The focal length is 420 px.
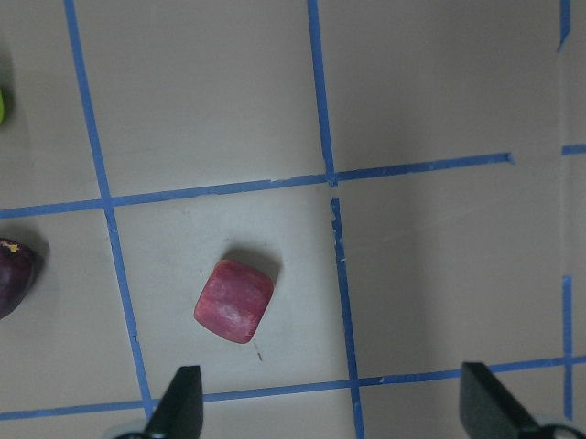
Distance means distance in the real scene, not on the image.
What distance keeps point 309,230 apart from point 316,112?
12.2 cm

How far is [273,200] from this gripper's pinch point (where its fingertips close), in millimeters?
298

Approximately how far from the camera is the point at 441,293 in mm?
462

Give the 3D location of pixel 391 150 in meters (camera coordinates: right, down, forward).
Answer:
(0.098, -0.072, 0.432)

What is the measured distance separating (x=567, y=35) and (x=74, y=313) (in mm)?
586

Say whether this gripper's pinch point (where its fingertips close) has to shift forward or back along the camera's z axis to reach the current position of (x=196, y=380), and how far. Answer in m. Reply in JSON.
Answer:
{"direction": "back", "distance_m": 0.022}

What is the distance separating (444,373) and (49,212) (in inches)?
18.44

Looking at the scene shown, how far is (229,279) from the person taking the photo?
0.403 m

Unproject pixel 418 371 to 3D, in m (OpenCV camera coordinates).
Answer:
(0.140, 0.171, 0.481)

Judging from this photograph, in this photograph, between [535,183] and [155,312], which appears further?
[155,312]

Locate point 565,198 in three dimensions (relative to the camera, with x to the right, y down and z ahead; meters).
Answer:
(0.279, -0.024, 0.438)

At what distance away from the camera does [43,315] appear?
0.477m

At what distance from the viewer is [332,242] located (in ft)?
1.487

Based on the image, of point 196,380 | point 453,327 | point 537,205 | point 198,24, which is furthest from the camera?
point 453,327

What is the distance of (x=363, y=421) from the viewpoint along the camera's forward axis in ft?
1.627

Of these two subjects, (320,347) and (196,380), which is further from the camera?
(320,347)

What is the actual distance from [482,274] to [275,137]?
26.4 centimetres

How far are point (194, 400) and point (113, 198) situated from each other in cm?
35.9

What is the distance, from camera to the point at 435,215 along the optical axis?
44.4cm

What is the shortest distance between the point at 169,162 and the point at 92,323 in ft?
0.674

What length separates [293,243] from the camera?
454 mm

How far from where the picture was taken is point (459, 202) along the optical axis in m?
0.441

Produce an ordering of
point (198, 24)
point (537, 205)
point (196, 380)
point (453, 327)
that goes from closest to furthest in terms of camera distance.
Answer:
point (196, 380), point (198, 24), point (537, 205), point (453, 327)

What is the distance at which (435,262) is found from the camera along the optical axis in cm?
45.5

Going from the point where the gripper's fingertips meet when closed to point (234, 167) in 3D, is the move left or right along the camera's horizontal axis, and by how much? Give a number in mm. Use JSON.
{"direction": "left", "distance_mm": 75}

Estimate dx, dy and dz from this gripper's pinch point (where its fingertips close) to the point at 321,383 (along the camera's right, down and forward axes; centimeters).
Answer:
(1.8, 12.9, 32.6)

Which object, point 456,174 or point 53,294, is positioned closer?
point 456,174
